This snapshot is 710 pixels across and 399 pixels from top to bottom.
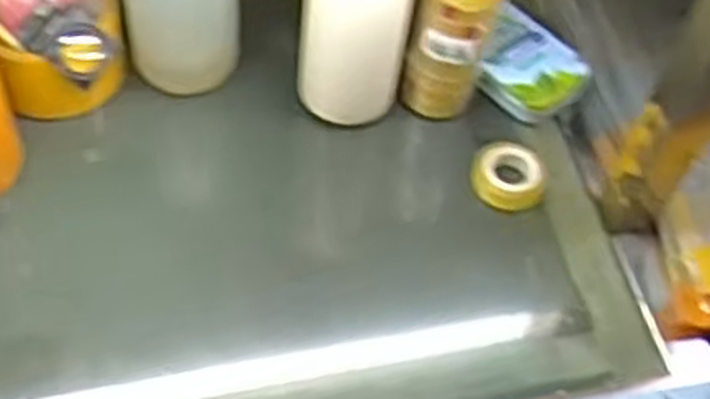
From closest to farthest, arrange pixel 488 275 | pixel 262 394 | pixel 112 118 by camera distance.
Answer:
pixel 262 394 < pixel 488 275 < pixel 112 118

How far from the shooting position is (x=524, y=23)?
2.234 feet

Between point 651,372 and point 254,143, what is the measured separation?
0.30 meters

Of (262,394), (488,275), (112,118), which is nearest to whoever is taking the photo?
(262,394)

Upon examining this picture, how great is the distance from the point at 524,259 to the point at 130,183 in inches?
11.65

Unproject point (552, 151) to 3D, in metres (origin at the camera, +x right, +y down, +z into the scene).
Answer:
(0.129, -0.032, 0.649)

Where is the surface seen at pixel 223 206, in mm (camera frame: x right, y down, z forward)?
(-98, 5, 708)

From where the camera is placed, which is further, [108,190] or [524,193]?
[108,190]

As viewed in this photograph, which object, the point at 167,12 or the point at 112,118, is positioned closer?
the point at 167,12

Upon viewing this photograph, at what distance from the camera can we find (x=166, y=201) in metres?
0.71

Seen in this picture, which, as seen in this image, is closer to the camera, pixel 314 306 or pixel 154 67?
pixel 314 306

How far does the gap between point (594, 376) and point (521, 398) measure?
1.81 inches

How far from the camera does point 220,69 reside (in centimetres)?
65.7

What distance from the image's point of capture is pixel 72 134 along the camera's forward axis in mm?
702

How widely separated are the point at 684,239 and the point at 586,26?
200mm

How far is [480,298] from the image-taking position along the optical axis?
1.946ft

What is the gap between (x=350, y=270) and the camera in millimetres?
608

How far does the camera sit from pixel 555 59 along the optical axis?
672 mm

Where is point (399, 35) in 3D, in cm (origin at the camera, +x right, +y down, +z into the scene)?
(2.8, -10.2, 60.8)

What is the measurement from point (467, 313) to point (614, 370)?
3.53 inches

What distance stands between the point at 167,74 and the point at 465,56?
200 mm

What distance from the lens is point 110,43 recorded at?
0.62 m

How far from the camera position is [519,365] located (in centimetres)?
57.1
